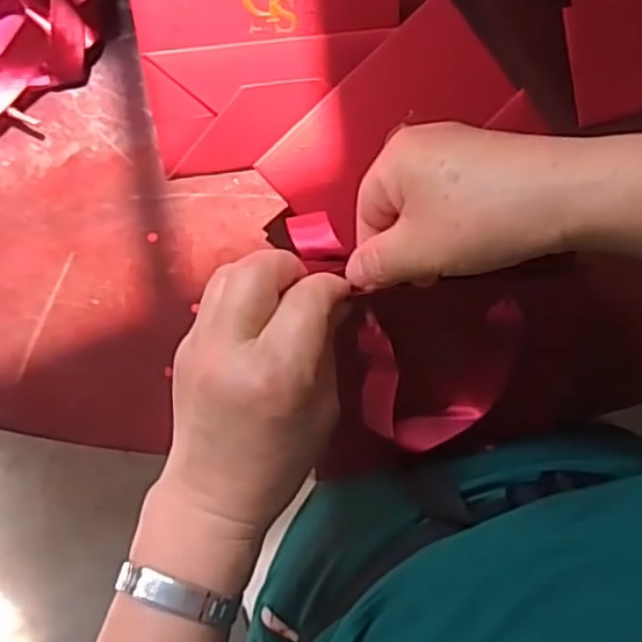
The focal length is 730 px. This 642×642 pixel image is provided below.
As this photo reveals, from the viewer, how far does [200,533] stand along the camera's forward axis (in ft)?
1.019

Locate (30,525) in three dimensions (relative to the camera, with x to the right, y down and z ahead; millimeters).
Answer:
(-504, 354, 1296)

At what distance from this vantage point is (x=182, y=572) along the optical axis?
0.308 meters

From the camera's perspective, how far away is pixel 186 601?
30.5cm

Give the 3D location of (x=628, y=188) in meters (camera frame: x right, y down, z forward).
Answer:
(0.106, -0.046, 0.247)

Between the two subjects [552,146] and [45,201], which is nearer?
[552,146]

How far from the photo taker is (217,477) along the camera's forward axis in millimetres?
309

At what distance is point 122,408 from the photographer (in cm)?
41.6

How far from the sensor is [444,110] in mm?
391

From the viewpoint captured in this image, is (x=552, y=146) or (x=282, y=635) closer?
(x=552, y=146)

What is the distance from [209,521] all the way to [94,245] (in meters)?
0.180

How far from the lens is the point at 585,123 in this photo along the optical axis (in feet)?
1.431

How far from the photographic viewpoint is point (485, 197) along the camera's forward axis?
0.881ft

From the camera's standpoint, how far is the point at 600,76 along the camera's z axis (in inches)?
16.77

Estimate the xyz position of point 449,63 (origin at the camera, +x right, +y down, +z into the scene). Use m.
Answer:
(0.070, -0.140, 0.386)

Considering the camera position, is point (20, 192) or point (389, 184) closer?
point (389, 184)

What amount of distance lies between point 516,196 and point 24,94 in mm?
285

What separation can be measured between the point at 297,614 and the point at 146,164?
10.40 inches

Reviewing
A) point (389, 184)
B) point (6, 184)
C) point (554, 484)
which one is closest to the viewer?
point (389, 184)

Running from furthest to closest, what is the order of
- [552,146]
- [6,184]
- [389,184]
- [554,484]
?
[6,184] > [554,484] > [389,184] > [552,146]

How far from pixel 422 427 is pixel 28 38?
298 mm

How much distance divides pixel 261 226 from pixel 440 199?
164mm

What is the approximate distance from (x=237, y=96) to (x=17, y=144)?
0.416 feet
